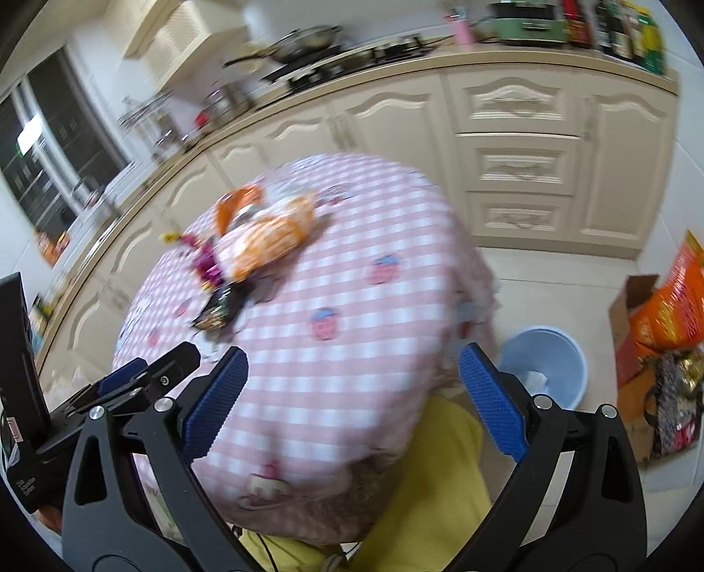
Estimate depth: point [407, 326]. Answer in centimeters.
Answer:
That's 18 cm.
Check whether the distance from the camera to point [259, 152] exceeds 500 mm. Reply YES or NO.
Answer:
YES
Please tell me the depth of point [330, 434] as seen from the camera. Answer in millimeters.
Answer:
The depth is 150 mm.
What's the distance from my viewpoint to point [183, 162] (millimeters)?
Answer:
Around 1088 mm.
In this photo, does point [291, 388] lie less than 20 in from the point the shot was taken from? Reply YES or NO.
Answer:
YES
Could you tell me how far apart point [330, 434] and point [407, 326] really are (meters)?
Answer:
They're about 0.09 m apart.
